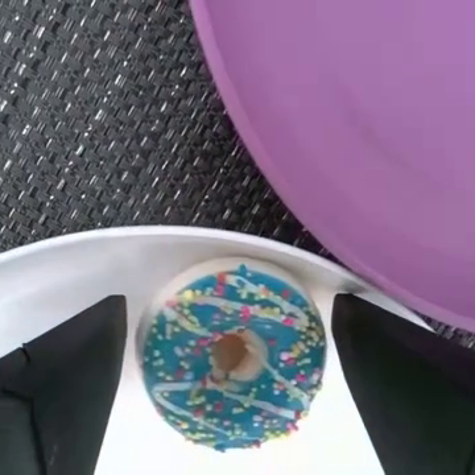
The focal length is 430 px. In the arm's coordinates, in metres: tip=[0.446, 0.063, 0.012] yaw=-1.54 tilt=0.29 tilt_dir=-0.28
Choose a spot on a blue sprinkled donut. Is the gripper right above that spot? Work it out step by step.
Blue sprinkled donut: at (231, 355)
Going straight down, the gripper lands at: (233, 316)
Gap right in the picture ≈ -0.002 m
Gap up in the picture ≈ -0.008 m
Picture right, in the arm's axes = (cos(yaw), sin(yaw)) = (cos(-1.54), sin(-1.54)) = (0.031, -1.000)
Picture up, in the arm's axes = (-sin(yaw), cos(yaw)) = (1.000, 0.031)
Move = gap right × picture right + gap up × picture up = -0.002 × (0.031, -1.000) + (-0.008) × (1.000, 0.031) = (-0.008, 0.002) m
Goal = tip + move = (0.446, 0.063) + (-0.008, 0.002) = (0.438, 0.065) m
Distance to move = √((-0.008)² + 0.002²) = 0.008 m
Lined up (within 0.02 m)? 0.008 < 0.02, so yes
